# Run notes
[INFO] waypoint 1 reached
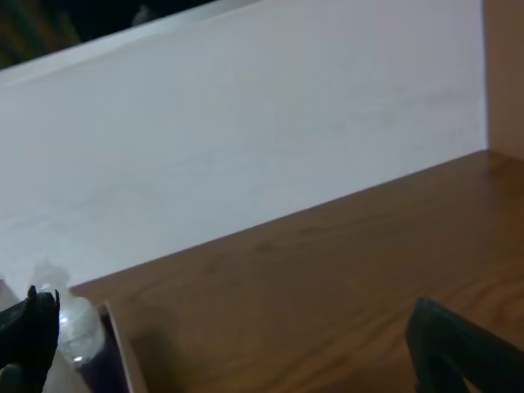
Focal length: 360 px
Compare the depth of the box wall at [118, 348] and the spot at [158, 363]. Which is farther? The spot at [158, 363], by depth.
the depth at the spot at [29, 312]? Its depth is about 7.9 centimeters.
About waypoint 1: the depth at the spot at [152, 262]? 62.9 centimeters.
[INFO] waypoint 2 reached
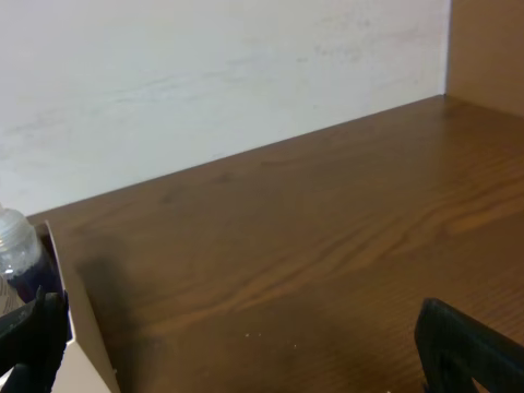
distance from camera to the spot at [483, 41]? 59.9 centimeters, roughly.
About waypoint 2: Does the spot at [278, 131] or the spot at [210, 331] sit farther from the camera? The spot at [278, 131] is farther.
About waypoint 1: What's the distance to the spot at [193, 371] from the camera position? Depth: 38.2 centimeters.
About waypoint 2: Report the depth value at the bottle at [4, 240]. It's 27.2 centimeters away.
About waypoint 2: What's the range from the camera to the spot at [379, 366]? Around 26.0 centimeters.
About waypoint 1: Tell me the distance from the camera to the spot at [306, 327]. Close to 40.5 centimeters.
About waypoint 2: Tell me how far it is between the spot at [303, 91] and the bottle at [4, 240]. It's about 50.5 centimeters.
